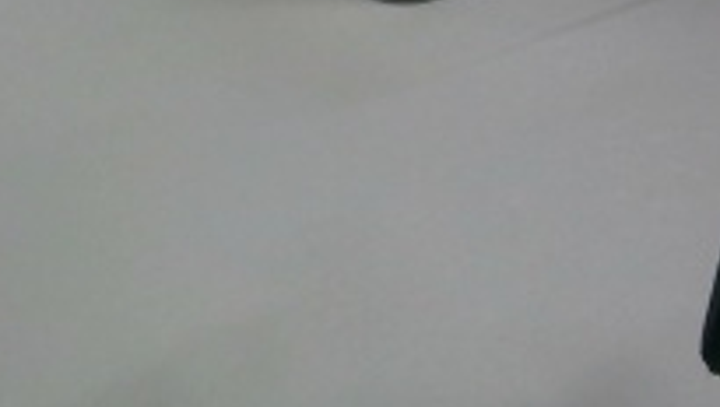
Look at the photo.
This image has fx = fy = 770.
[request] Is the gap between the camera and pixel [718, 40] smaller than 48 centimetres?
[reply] Yes
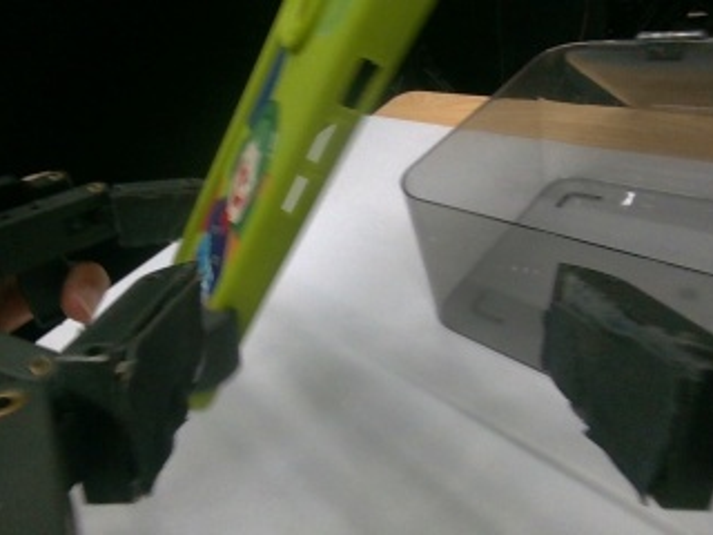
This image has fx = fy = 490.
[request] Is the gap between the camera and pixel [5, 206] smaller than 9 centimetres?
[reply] No
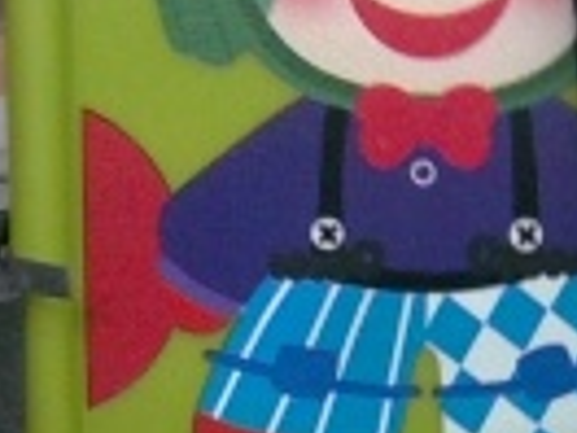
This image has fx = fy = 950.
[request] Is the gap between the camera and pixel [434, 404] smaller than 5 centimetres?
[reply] No
